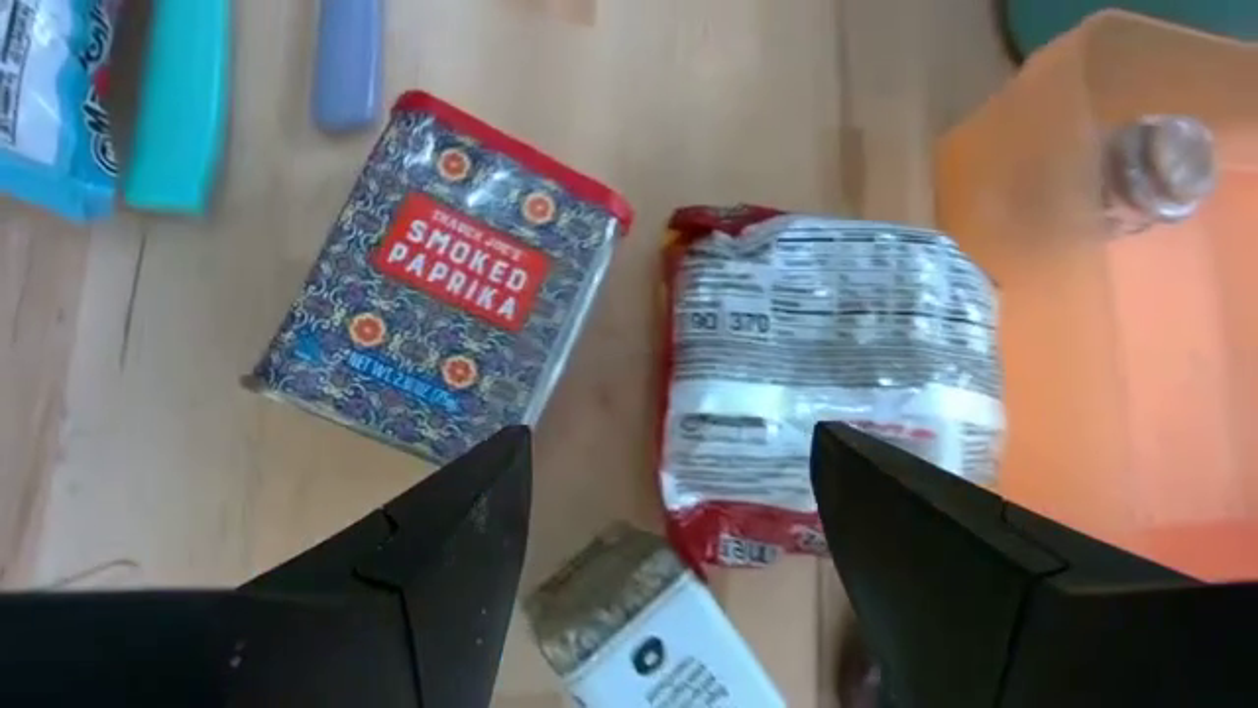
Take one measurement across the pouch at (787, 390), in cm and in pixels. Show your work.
Actual size ≈ 10.3 cm
Opposite edges: (661, 387), (997, 396)
Apparent size = √((997 - 661)² + (396 - 387)²) = 336 px
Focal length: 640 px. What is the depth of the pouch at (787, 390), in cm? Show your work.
Distance from the camera = focal length × actual size / apparent size = 640 × 10.3 / 336 = 19.6 cm
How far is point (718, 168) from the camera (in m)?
0.229
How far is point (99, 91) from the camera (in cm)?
15.1
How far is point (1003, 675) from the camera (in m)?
0.062
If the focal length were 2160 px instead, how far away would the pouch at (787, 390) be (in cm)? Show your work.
Distance from the camera = focal length × actual size / apparent size = 2160 × 10.3 / 336 = 66.2 cm
